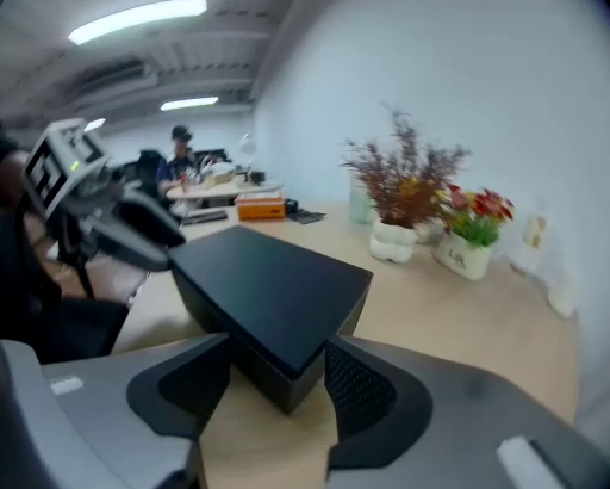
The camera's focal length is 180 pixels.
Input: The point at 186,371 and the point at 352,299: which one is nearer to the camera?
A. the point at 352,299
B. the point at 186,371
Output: B.
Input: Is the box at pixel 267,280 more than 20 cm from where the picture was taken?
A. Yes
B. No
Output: B.
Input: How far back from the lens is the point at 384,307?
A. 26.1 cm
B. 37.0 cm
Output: A.
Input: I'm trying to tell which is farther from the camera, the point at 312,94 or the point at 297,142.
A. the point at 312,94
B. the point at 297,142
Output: B.
